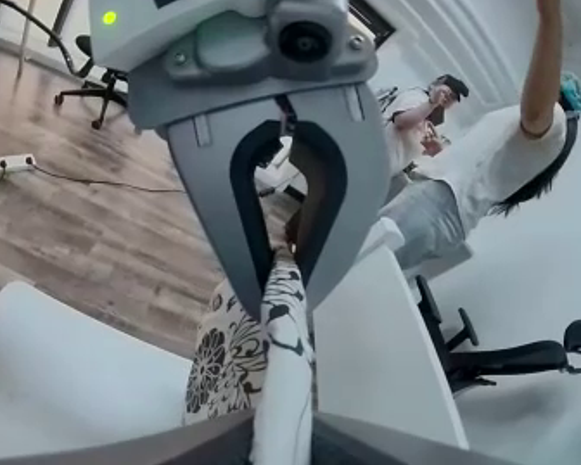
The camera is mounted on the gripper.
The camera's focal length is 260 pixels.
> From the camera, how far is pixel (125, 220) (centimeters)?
112.0 cm
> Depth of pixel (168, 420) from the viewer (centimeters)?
31.4 cm
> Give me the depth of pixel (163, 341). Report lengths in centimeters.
83.7 cm
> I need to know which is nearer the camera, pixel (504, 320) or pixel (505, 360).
pixel (505, 360)
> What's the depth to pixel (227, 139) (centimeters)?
10.7 cm
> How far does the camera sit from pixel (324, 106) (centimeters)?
10.6 cm
